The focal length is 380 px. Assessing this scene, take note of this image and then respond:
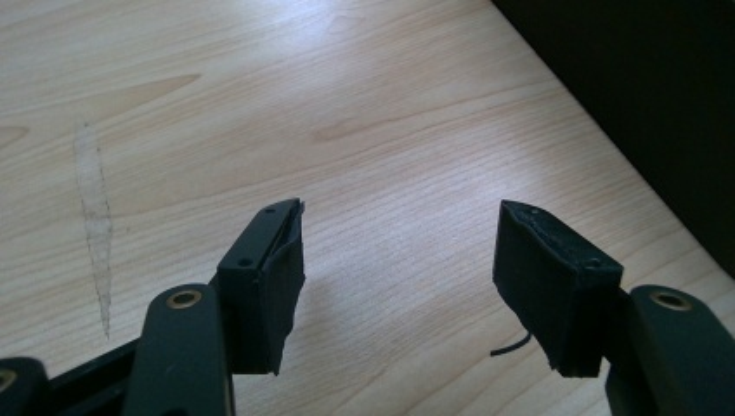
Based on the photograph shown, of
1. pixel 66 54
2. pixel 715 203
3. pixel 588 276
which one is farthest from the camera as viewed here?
pixel 66 54

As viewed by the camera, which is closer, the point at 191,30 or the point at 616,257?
the point at 616,257

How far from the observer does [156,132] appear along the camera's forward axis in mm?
159

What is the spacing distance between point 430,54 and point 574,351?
0.491 ft

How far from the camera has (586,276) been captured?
6.7 cm

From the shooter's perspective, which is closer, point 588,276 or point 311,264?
point 588,276

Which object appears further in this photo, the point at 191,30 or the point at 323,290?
the point at 191,30

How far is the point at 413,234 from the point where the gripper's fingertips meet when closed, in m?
0.03

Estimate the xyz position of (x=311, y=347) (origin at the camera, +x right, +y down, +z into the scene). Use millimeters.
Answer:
(-19, 47, 127)

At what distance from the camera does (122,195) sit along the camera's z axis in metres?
0.15

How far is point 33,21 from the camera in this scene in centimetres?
18.3

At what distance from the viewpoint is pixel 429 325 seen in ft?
0.43

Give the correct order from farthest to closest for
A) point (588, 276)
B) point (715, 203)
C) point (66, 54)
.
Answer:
point (66, 54)
point (715, 203)
point (588, 276)

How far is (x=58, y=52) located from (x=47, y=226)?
9.0 centimetres

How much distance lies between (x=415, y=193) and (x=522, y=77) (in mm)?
82

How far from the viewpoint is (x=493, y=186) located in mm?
153

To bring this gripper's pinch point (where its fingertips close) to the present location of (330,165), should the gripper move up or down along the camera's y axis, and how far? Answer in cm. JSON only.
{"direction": "up", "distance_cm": 2.5}

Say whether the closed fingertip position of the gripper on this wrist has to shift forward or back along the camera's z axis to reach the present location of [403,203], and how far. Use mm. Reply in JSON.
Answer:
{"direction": "forward", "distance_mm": 35}

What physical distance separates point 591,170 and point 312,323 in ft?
0.42

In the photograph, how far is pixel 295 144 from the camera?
0.16 meters

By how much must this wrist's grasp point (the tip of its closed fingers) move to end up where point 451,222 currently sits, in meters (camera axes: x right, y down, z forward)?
(0.023, -0.002, 0.033)

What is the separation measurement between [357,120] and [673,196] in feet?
0.43

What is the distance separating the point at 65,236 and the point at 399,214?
0.13m

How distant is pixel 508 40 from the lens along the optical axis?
0.19 m

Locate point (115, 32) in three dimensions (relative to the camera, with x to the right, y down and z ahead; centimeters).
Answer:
(-12.3, -8.6, 18.1)

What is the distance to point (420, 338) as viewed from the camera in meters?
0.13

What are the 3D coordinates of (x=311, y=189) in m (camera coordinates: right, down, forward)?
(-0.023, -0.007, 0.150)
